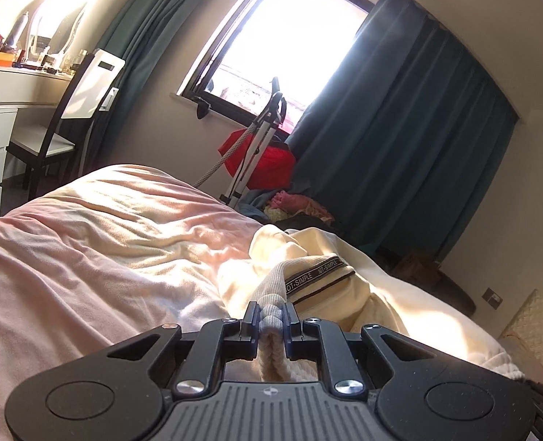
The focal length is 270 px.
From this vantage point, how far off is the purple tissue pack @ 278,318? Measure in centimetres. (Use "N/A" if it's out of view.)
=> N/A
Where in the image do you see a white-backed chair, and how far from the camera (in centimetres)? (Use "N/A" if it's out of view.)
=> 76,103, 93.5 cm
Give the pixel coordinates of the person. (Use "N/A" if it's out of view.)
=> N/A
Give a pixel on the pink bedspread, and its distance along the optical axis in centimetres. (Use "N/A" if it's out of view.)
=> 87,252, 29.7 cm
